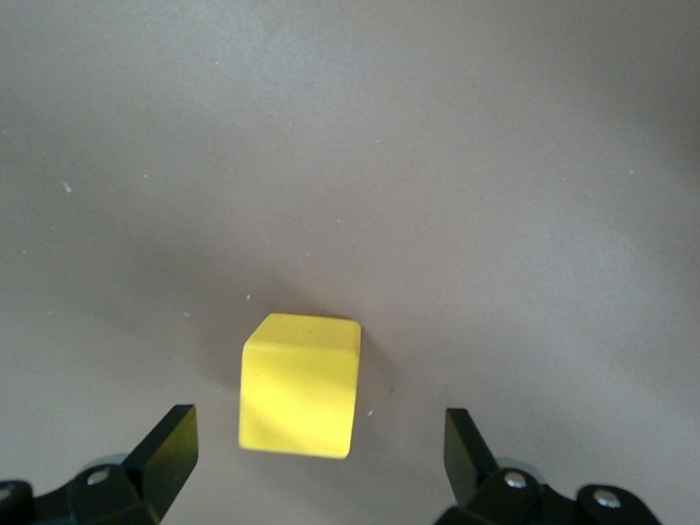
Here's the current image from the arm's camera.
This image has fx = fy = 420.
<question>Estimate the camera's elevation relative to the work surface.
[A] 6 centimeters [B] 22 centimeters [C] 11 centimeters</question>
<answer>[B] 22 centimeters</answer>
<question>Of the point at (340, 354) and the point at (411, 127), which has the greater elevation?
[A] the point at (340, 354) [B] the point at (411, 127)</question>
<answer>[A] the point at (340, 354)</answer>
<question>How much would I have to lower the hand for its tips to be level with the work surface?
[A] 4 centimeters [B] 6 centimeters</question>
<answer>[B] 6 centimeters</answer>
